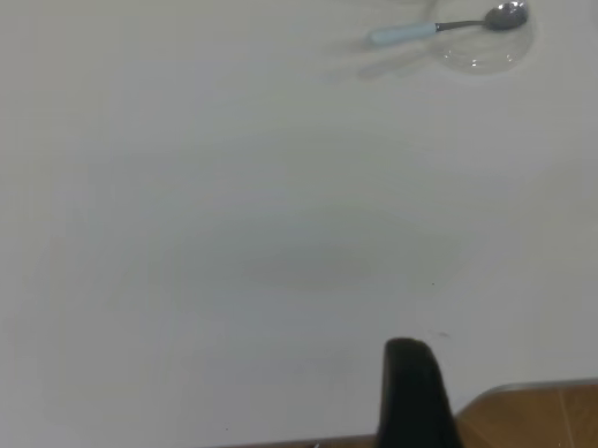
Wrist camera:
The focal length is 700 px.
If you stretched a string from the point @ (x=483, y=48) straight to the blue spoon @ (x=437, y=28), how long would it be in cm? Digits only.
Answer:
4.1
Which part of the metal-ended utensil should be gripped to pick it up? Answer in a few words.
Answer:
Its light blue handle.
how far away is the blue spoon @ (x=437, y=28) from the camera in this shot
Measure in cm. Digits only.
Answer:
58.2
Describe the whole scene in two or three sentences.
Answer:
A mostly empty, pale table or counter surface fills most of the view. Near the top right, a metal utensil with a light blue handle rests across a clear, round dish-like item. A blurry dark shape, probably part of the gripper, sticks up from the bottom edge, with a brown area beyond the surface's edge.
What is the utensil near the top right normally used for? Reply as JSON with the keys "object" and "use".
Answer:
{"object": "spoon", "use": "scooping, stirring or eating food"}
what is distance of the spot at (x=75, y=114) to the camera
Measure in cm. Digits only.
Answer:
56.4
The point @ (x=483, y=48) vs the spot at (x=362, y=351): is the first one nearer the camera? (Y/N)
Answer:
N
